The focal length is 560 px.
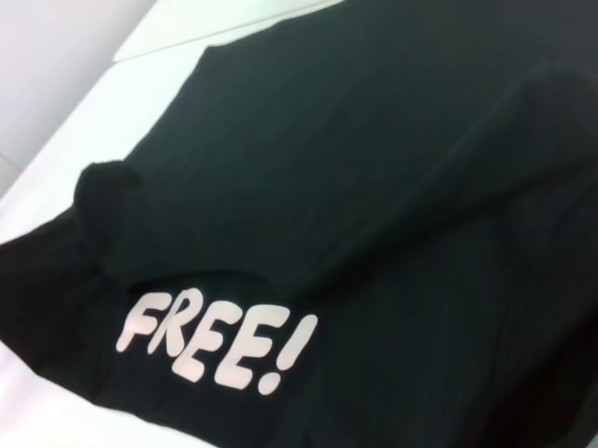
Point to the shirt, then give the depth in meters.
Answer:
(374, 141), 0.393 meters

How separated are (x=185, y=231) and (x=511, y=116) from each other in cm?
25.4

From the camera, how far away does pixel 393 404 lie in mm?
257

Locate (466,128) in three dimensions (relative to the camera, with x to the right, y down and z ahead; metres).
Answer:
(0.098, -0.059, 0.345)

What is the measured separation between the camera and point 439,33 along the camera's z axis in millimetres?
421

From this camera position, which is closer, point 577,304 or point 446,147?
point 577,304

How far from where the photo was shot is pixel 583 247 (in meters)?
0.251

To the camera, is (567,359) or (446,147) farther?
(446,147)

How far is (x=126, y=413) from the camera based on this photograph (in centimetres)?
36.4

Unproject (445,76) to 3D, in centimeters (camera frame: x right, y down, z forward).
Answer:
(9.6, -10.2, 38.9)

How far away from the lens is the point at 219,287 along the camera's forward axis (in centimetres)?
38.8

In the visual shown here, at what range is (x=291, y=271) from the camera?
34.7 centimetres

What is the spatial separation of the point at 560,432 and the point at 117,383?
0.286 meters

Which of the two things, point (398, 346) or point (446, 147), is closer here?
point (398, 346)

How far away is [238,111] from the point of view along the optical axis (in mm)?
533

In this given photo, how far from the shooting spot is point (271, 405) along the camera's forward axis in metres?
0.300

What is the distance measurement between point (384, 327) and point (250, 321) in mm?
95

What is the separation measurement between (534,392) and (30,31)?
89.6 centimetres
